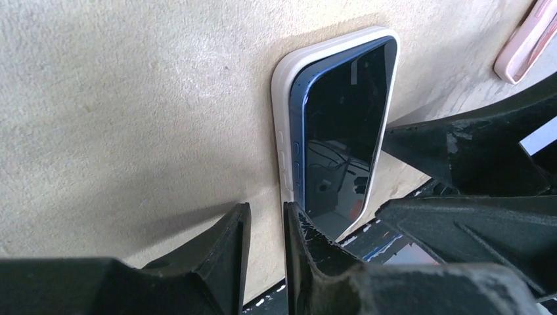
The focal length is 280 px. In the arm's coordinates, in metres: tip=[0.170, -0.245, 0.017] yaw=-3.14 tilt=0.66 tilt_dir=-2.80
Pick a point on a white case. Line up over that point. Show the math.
White case: at (281, 98)
Going straight down, the gripper lands at: (255, 195)
Gap right in the picture ≈ 0.009 m
Gap up in the picture ≈ 0.058 m
Picture right, in the arm's axes = (cos(yaw), sin(yaw)) = (cos(-3.14), sin(-3.14)) = (-1.000, -0.002)
Picture up, in the arm's axes = (-sin(yaw), cos(yaw)) = (0.002, -1.000)
Move = gap right × picture right + gap up × picture up = 0.009 × (-1.000, -0.002) + 0.058 × (0.002, -1.000) = (-0.009, -0.058) m
New position = tip + move = (0.170, -0.245) + (-0.009, -0.058) = (0.161, -0.303) m
Length of the move = √((-0.009)² + (-0.058)²) = 0.059 m
Lined up already (within 0.02 m)? 0.059 ≥ 0.02, so no
